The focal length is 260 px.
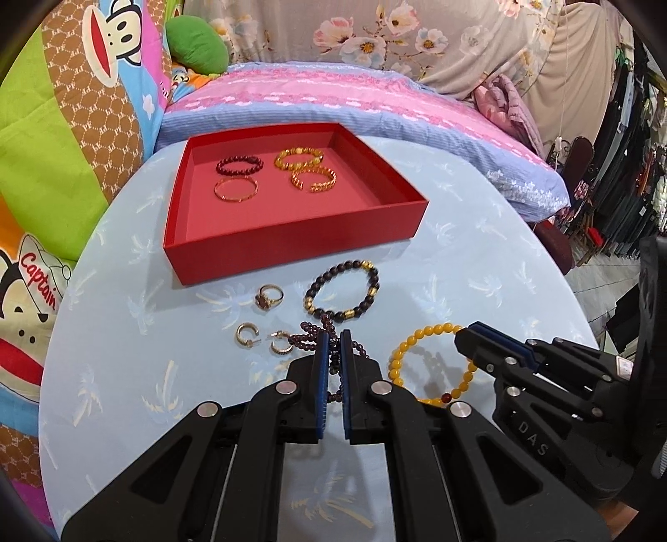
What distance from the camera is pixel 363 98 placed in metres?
0.589

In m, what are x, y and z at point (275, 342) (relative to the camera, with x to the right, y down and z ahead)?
(-0.043, 0.054, 0.183)

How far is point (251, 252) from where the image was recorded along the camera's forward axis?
19.9 centimetres

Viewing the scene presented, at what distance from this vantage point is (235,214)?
0.263 m

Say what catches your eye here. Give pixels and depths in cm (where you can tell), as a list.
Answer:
- cartoon monkey blanket (62, 124)
- ring (269, 296)
- red tray (291, 249): 21.5 cm

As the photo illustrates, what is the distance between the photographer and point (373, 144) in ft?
1.426

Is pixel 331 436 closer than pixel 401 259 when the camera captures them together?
Yes

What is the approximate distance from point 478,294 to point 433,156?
33.3 cm

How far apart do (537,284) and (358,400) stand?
32.4 cm

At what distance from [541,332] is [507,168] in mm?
535

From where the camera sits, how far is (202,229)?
0.793 feet

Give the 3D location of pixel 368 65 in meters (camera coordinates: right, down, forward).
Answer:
(0.172, -1.003, 0.947)

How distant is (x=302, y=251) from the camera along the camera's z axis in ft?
0.731

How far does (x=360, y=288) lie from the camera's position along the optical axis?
0.225 m

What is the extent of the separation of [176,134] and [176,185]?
33.6 cm

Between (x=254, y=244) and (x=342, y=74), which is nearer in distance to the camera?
(x=254, y=244)

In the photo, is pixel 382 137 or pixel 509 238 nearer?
pixel 509 238

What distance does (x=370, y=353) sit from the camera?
0.187 meters
